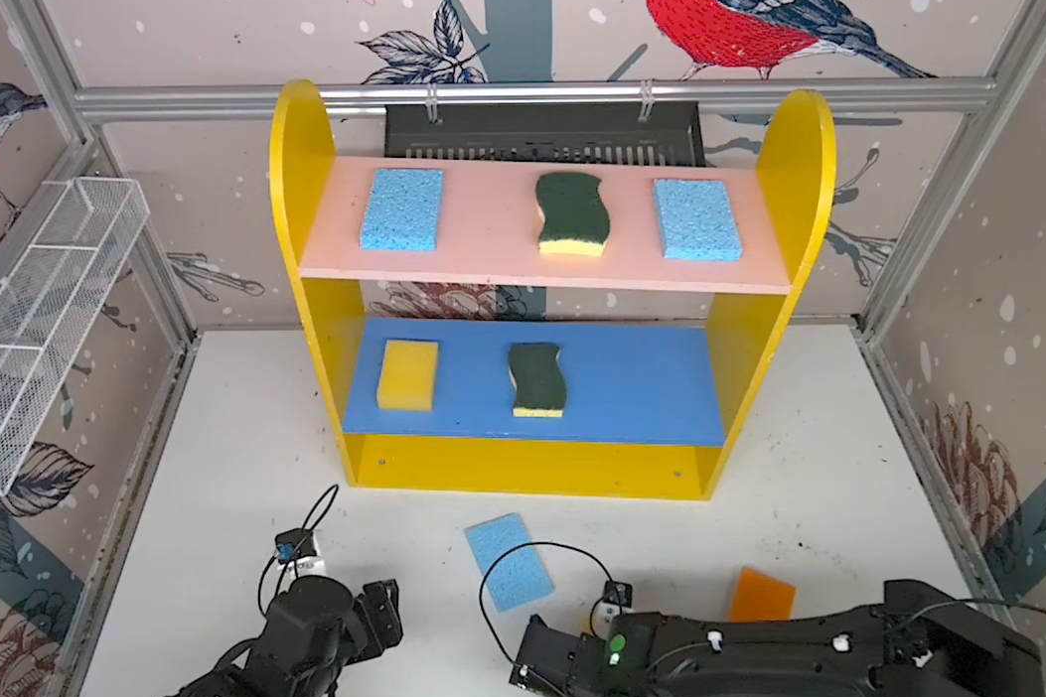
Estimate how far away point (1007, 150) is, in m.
0.98
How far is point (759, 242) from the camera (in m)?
0.75
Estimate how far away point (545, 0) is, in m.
0.89
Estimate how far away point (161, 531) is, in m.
1.00
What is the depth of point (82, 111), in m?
0.94
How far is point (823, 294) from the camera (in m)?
1.21
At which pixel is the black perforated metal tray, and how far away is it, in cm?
(460, 130), 95.8 cm
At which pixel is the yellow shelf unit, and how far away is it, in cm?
(484, 324), 126.0 cm
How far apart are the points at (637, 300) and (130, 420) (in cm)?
86.0
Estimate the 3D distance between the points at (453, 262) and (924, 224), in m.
0.79
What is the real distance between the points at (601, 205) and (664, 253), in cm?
8.4
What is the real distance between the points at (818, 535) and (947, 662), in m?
0.50
